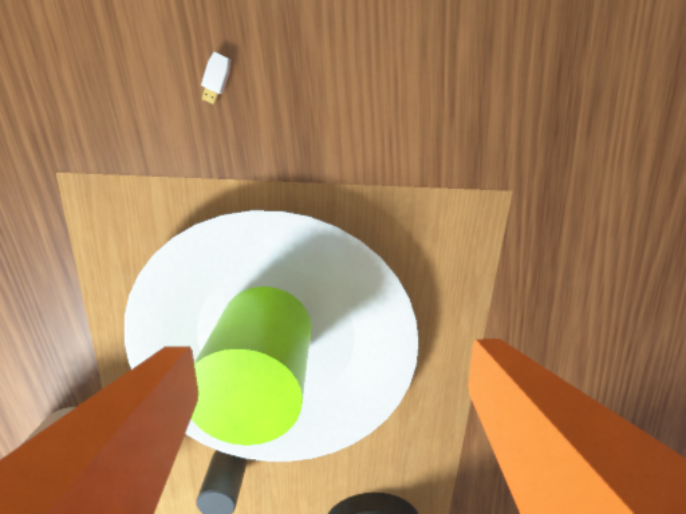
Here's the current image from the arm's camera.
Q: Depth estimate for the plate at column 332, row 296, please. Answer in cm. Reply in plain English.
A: Estimated at 26.9 cm.
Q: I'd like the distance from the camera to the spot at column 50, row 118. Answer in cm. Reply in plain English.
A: Estimated at 23.0 cm.
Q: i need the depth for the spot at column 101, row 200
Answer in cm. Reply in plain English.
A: Close to 24.7 cm.
